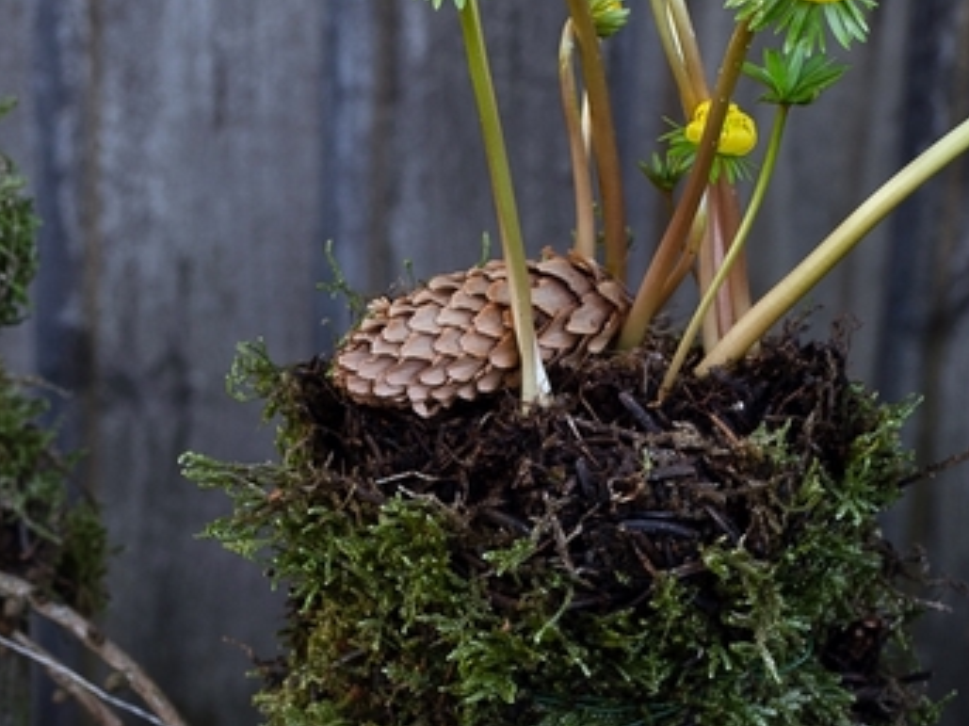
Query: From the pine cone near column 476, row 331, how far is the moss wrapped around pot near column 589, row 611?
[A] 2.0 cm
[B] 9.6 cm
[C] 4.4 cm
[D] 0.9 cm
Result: C
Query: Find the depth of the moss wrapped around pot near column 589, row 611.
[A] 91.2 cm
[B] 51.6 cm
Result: B
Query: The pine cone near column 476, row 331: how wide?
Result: 1.8 cm.
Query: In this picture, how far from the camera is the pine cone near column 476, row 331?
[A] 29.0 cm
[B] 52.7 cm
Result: B
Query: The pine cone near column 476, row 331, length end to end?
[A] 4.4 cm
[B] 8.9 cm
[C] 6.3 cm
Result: A
